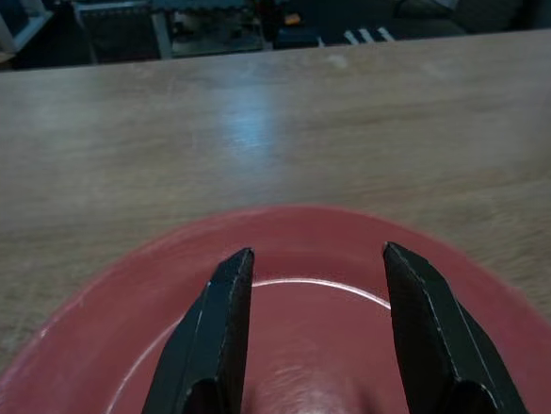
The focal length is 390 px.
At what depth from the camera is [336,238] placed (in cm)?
19.0

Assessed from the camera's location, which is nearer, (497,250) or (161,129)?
(497,250)

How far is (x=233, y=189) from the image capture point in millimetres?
239

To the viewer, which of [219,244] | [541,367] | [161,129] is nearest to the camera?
[541,367]

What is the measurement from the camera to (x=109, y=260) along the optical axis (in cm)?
19.2

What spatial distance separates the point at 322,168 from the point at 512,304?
13.3cm

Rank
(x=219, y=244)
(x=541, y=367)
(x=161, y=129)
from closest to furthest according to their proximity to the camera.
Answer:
(x=541, y=367) → (x=219, y=244) → (x=161, y=129)

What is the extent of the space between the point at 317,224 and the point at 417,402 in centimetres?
12.0

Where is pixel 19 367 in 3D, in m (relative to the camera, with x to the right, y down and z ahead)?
(-0.090, 0.057, 0.141)

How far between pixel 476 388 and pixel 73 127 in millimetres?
309

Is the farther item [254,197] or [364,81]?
[364,81]

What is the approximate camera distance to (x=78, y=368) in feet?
0.480

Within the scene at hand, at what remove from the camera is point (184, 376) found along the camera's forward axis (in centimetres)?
6.6

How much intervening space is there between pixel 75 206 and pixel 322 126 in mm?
174

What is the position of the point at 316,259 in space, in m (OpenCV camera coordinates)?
(0.020, 0.025, 0.187)

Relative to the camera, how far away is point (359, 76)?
353mm

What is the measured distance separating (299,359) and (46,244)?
0.144 meters

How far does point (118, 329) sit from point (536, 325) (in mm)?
169

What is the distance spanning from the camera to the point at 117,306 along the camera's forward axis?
166mm

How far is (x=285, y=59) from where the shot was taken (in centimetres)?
38.1

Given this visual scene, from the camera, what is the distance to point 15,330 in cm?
16.4

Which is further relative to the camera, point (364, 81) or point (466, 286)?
point (364, 81)

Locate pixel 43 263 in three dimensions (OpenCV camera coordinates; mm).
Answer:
(-113, 28, 195)
